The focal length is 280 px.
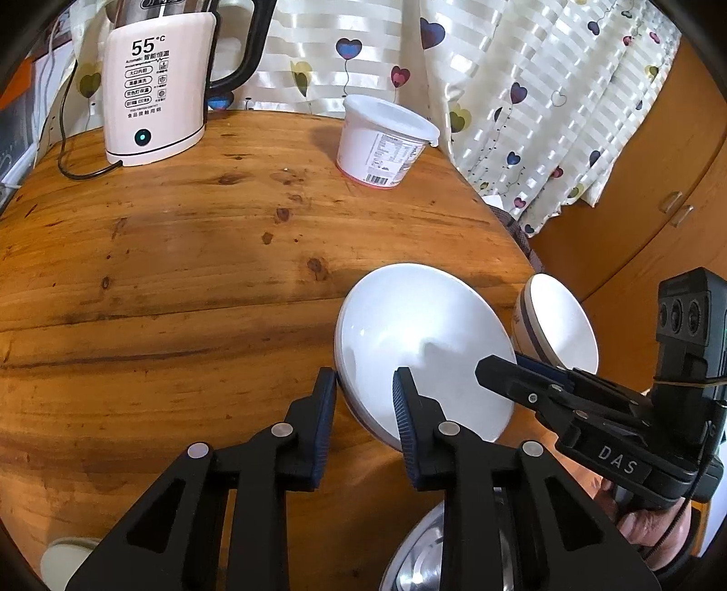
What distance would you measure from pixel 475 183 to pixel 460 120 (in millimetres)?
292

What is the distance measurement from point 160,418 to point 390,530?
153 mm

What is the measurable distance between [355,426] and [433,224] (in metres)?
0.25

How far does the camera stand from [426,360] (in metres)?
0.17

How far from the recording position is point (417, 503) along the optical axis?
14.5 cm

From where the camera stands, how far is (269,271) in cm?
20.3

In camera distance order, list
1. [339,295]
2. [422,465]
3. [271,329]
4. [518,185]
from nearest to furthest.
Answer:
1. [422,465]
2. [271,329]
3. [339,295]
4. [518,185]

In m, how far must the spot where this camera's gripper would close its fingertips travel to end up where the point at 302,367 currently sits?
0.06

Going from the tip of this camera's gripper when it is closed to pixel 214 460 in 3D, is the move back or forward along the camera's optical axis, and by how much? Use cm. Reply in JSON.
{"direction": "back", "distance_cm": 6.9}

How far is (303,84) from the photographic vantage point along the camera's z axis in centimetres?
37.3

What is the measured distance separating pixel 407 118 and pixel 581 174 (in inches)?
28.43

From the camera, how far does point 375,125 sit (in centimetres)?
24.5

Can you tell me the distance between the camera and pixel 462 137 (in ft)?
1.77

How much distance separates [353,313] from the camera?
136mm

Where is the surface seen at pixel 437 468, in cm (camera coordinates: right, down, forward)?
(2.1, 4.5, 6.5)

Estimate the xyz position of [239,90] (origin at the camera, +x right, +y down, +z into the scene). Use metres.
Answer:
(-0.196, -0.344, 0.318)

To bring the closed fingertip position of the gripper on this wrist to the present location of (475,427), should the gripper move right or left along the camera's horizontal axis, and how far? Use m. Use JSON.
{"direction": "right", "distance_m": 0.064}

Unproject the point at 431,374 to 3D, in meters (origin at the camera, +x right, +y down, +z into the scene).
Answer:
(0.043, 0.043, 0.163)

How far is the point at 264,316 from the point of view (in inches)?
7.15

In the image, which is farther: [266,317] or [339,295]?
[339,295]

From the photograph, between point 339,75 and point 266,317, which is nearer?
point 266,317

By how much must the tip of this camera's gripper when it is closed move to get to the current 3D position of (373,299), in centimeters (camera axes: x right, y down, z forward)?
(0.7, -3.7, 2.0)

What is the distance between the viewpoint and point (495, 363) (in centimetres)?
14.1

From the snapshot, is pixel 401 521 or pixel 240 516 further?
pixel 401 521

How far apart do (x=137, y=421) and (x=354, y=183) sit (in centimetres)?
31.1

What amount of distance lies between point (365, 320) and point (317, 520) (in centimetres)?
12.0

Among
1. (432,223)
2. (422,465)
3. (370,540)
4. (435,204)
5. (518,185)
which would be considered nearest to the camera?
(422,465)
